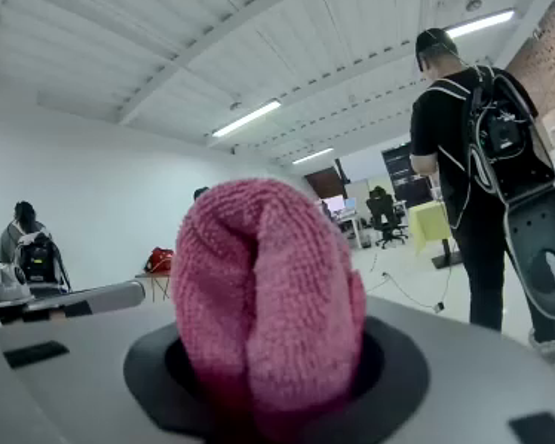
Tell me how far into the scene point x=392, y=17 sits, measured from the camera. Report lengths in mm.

I'd estimate 1739mm.

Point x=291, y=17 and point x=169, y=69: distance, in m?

Best guess: 1.429m.

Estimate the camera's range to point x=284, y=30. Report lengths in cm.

Looks like 180.8cm.

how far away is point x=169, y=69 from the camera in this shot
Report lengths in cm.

It's 192.6cm away.

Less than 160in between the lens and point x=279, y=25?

Yes.

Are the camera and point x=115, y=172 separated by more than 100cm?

Yes.

